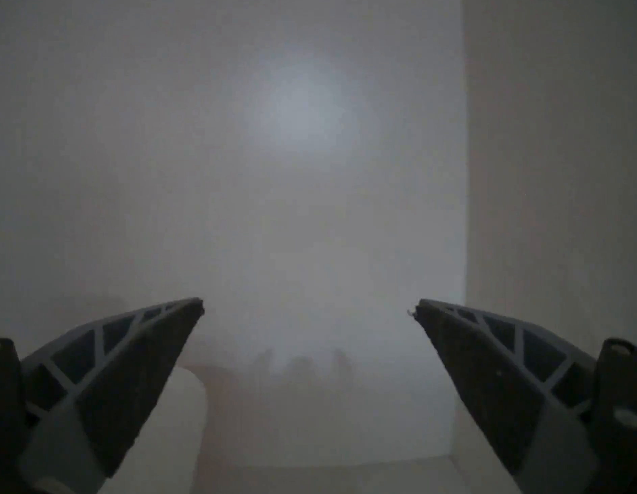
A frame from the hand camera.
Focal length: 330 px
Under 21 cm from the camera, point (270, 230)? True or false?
false
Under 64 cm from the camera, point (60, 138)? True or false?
true
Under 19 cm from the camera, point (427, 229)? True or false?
false
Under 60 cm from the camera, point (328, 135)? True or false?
true
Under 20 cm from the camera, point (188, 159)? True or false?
false
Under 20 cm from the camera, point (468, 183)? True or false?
false
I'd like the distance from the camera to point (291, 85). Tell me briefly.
Maybe 41.3 cm.
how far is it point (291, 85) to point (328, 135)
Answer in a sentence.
That's roughly 8.4 cm.
